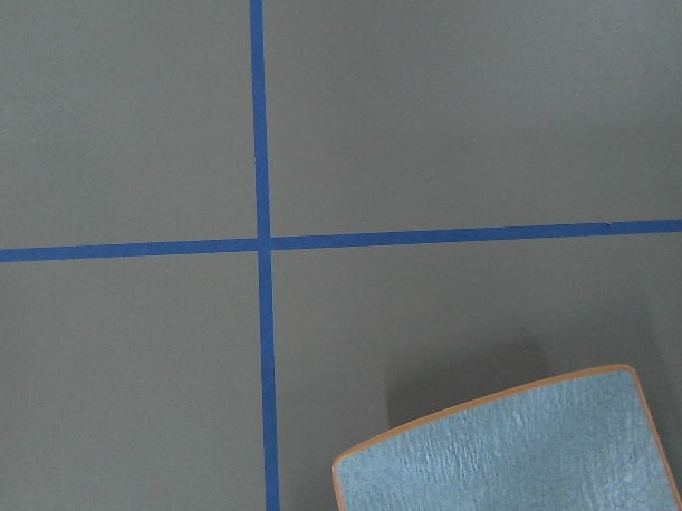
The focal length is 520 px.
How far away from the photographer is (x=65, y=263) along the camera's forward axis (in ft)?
1.30

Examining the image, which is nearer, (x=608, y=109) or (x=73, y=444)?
(x=73, y=444)

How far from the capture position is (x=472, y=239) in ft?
1.32

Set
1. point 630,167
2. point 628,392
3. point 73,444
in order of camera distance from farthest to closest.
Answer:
point 630,167 > point 73,444 > point 628,392

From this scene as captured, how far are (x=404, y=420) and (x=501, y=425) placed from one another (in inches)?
3.14

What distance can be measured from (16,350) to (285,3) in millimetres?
342

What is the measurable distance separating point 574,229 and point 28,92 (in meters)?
0.44

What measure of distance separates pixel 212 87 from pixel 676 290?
1.305 ft

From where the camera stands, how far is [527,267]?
0.40 meters

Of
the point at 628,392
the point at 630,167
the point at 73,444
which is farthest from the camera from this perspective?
the point at 630,167

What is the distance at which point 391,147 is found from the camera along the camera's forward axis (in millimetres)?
409

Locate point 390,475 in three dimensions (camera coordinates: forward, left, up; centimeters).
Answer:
(32.8, -3.1, -14.0)

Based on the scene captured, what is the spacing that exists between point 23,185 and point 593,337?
45.6 centimetres

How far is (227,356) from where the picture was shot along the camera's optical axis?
0.39 m

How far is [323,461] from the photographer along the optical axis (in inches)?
15.17

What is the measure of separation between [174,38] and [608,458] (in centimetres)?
44.0

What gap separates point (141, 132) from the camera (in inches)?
16.03

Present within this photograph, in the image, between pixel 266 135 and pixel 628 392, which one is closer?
pixel 628 392

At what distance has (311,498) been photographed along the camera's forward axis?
1.255 ft

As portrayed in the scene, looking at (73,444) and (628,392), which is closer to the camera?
(628,392)

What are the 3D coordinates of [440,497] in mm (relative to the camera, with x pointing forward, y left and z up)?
(329, -63, -154)

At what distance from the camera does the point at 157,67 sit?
0.41m

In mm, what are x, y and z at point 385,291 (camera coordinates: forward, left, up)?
(399, -34, -28)
